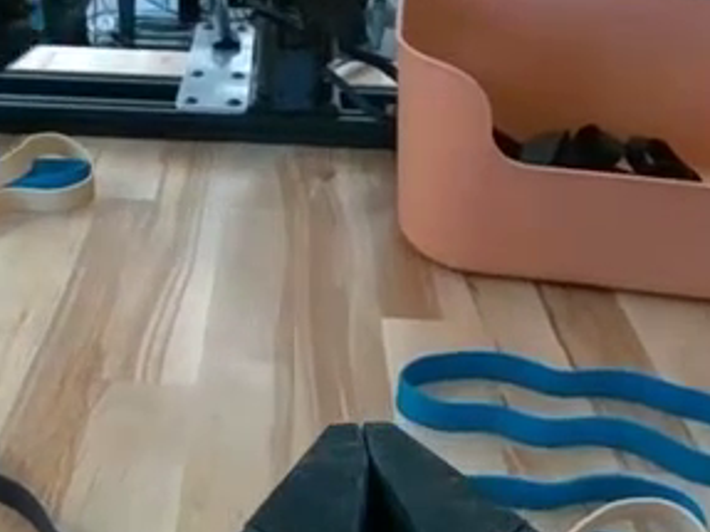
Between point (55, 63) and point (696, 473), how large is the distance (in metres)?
0.554

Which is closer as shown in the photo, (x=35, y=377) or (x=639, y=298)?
(x=35, y=377)

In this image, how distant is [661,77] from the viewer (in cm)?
54.8

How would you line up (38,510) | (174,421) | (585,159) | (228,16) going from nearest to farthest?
(38,510) < (174,421) < (585,159) < (228,16)

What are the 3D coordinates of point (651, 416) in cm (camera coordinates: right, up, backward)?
(13.2, -6.8, -36.6)

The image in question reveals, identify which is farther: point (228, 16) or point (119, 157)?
point (228, 16)

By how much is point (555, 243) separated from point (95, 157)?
0.306 metres

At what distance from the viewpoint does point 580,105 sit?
55.6 cm

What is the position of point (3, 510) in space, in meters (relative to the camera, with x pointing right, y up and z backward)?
(-0.132, -0.092, -0.285)

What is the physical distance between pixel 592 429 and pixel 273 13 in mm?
343

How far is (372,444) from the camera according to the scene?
9.7cm

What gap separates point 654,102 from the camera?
55.4 cm

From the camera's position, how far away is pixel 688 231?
1.370ft

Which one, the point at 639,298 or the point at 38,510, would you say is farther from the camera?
the point at 639,298

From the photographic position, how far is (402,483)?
0.276 ft

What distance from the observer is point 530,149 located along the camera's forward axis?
52.5 centimetres

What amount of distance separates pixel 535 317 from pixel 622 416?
0.254ft

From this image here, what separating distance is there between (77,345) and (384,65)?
32.9 cm

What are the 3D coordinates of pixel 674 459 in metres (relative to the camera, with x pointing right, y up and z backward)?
(0.131, -0.080, -0.336)

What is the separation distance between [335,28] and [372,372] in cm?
26.3

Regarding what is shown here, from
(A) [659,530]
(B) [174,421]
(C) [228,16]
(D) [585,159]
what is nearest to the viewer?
(A) [659,530]

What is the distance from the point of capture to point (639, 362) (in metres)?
0.400

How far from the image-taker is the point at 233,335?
0.388 metres
